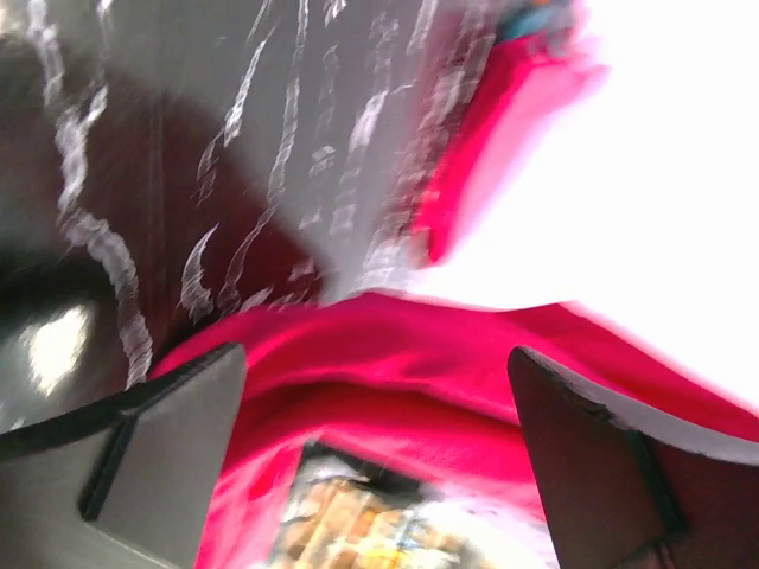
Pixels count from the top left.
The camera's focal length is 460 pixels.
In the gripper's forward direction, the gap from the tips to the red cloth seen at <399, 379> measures 2.2 centimeters.
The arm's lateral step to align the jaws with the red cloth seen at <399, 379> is 1.0 centimeters right.
